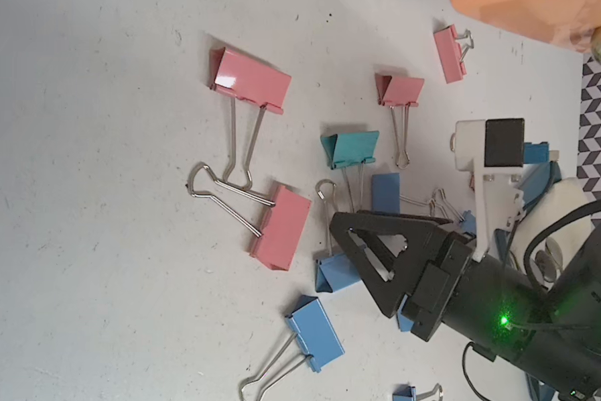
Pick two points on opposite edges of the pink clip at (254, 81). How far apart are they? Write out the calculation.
Real size ≈ 5.0 cm
Opposite edges: (217, 68), (286, 93)
Size in the image = √((286 − 217)² + (93 − 68)²) = 73 px
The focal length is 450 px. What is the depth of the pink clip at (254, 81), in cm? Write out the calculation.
Distance = focal length × real size / size in the image = 450 × 5.0 / 73 = 30.8 cm
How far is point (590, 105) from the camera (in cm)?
88.1
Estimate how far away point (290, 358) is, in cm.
34.1
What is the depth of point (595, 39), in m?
0.233
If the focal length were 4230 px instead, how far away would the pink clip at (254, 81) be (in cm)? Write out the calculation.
Distance = focal length × real size / size in the image = 4230 × 5.0 / 73 = 289.7 cm
